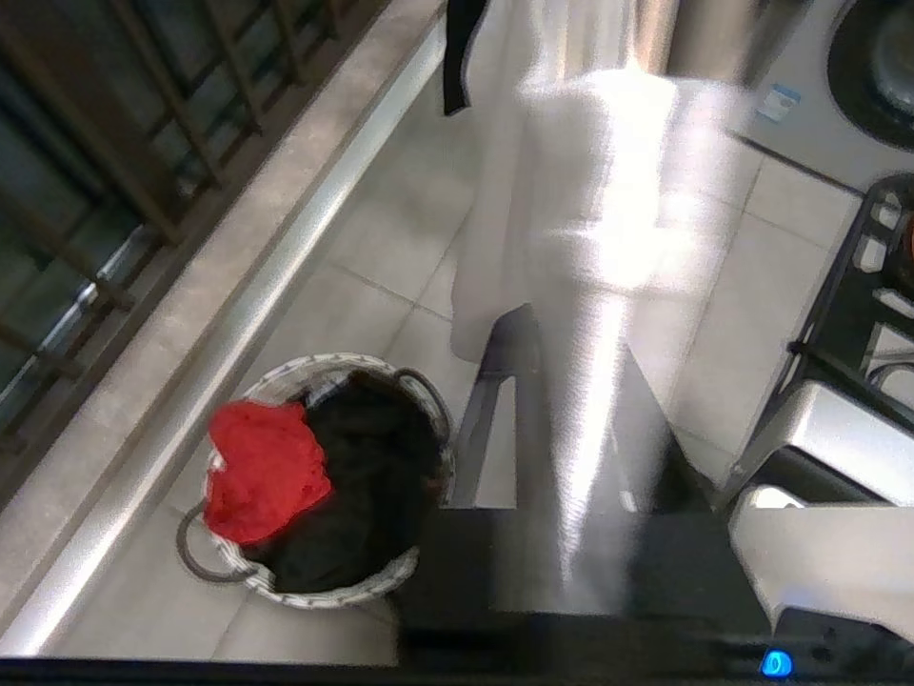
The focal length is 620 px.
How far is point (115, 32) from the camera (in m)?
0.774
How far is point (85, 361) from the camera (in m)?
0.933
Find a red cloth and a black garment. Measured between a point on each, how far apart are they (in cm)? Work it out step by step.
Red cloth: pixel (269, 484), depth ≈ 88.0 cm
Black garment: pixel (341, 541), depth ≈ 90.4 cm
Difference across the image ≈ 13.1 cm
Depth difference = 90.4 - 88.0 = 2.4 cm
Total distance = √(difference across the image² + depth difference²) = √(13.1² + 2.4²) = 13.3 cm
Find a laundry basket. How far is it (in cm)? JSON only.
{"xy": [316, 373], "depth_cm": 97.8}
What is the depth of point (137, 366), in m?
0.997
